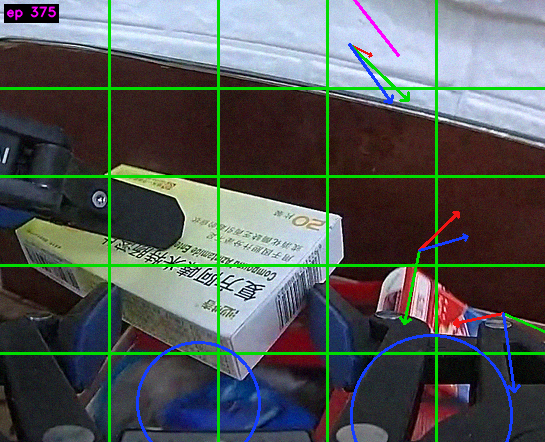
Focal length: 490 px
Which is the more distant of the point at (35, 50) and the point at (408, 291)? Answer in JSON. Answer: {"estimate": "point at (35, 50)"}
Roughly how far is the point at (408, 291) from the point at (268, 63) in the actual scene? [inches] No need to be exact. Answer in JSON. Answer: {"estimate_in": 7}
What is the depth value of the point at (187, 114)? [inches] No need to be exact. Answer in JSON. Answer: {"estimate_in": 13}
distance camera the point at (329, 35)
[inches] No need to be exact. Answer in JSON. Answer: {"estimate_in": 12}
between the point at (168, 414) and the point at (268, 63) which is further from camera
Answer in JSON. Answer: {"estimate": "point at (268, 63)"}
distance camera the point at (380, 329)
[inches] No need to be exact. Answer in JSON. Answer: {"estimate_in": 4}
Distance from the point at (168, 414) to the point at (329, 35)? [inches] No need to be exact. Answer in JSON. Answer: {"estimate_in": 10}
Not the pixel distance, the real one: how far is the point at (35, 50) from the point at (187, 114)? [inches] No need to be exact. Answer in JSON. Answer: {"estimate_in": 5}
